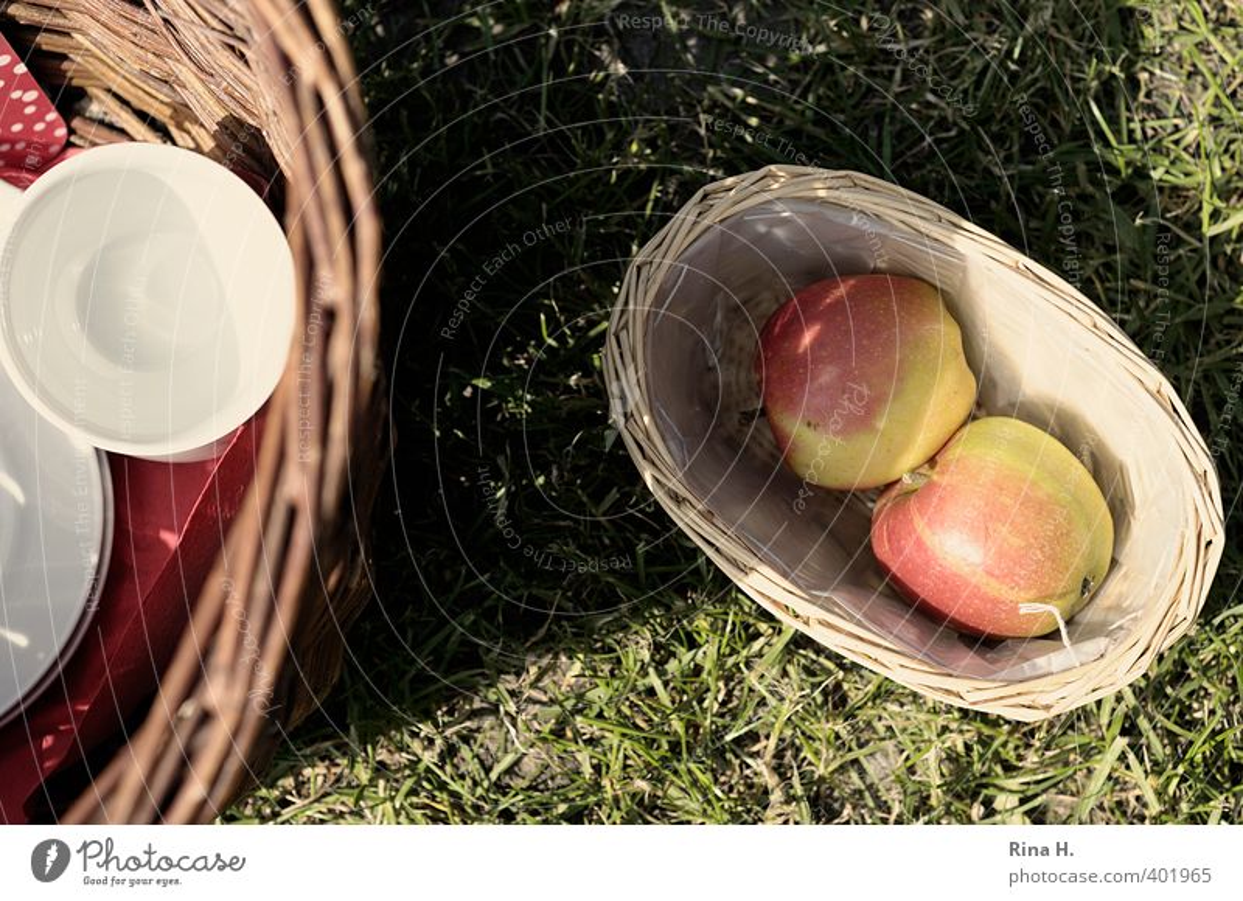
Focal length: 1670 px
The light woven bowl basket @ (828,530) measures 5 inches across.
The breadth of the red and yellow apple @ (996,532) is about 3 inches.
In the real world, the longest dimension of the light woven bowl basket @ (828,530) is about 8 inches.
